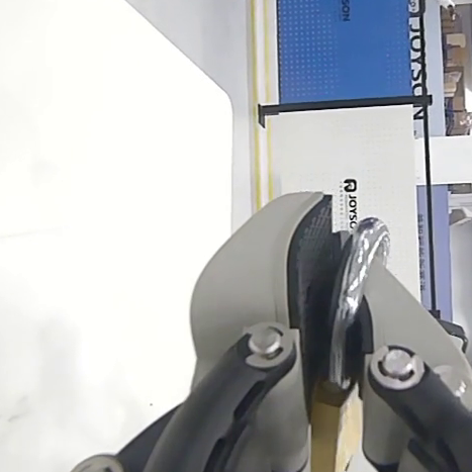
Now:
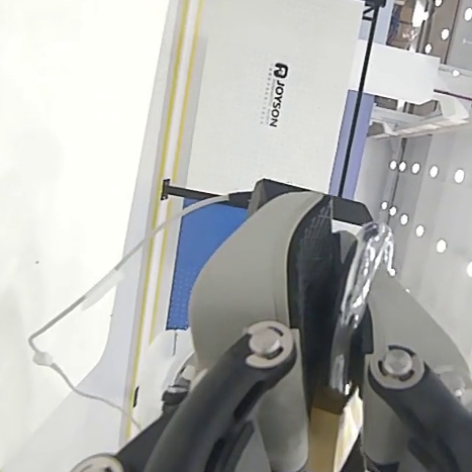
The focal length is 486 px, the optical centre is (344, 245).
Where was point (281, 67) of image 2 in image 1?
[350, 182]
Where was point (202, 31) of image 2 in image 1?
[276, 170]
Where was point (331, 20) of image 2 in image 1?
[386, 129]
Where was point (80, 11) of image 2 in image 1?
[158, 184]
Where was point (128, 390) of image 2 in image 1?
out of view
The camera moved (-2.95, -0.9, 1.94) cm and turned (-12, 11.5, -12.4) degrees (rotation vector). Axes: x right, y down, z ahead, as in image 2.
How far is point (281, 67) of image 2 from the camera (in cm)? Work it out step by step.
Same point in image 1: (350, 182)
Lens distortion: small
Corrected for the turn = (350, 182) rotated by (12, -11.5, 12.4) degrees = (276, 65)
Disparity in x = 276 − 281 = -5 px, too small to triangulate
Depth by eye ≈ 321.0 cm
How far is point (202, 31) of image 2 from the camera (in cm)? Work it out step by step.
Same point in image 1: (276, 170)
Lens distortion: small
Corrected for the turn = (276, 170) rotated by (12, -11.5, 12.4) degrees = (197, 29)
Disparity in x = 197 − 202 = -5 px, too small to triangulate
Depth by eye ≈ 317.8 cm
